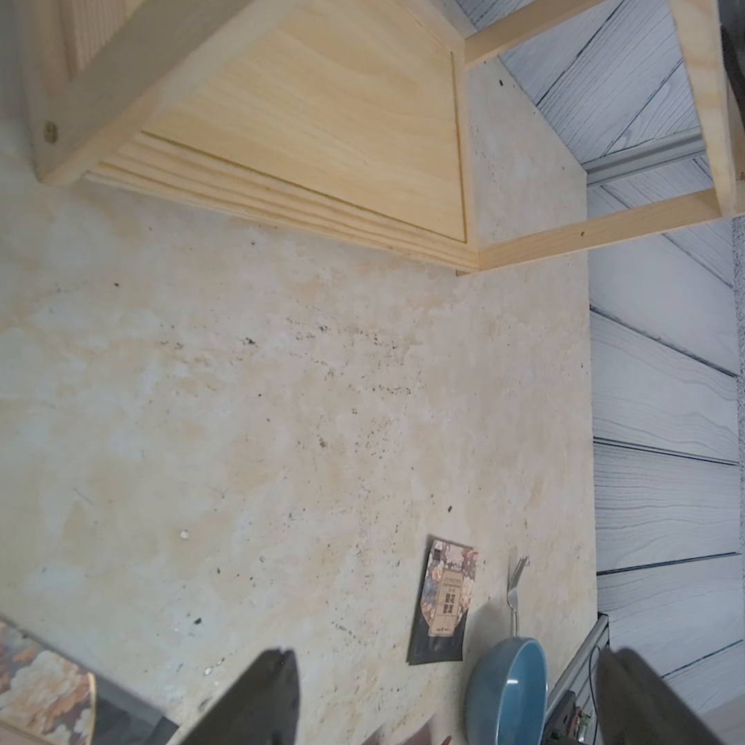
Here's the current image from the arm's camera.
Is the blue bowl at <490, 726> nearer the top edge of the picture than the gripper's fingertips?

No

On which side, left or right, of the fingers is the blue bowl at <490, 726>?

Right

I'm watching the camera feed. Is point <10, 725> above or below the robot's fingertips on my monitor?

Below

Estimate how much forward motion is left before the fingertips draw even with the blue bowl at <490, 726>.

16.8 cm

